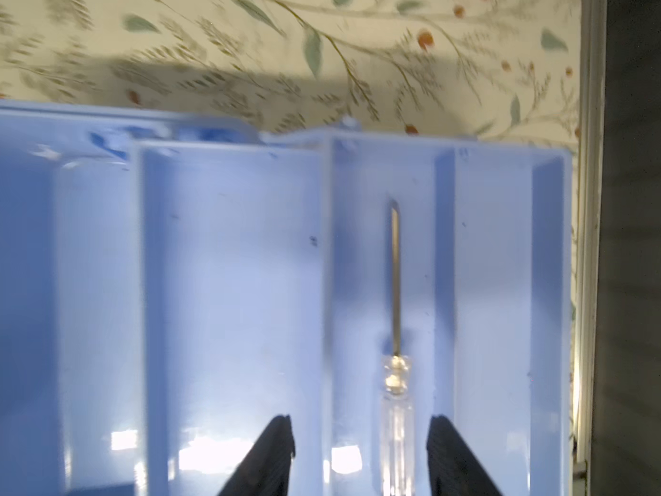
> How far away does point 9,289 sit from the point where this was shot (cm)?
19.4 centimetres
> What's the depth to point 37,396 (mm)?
212 millimetres
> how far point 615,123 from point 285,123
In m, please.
0.367 metres
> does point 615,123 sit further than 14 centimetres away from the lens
yes
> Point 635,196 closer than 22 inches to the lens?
yes
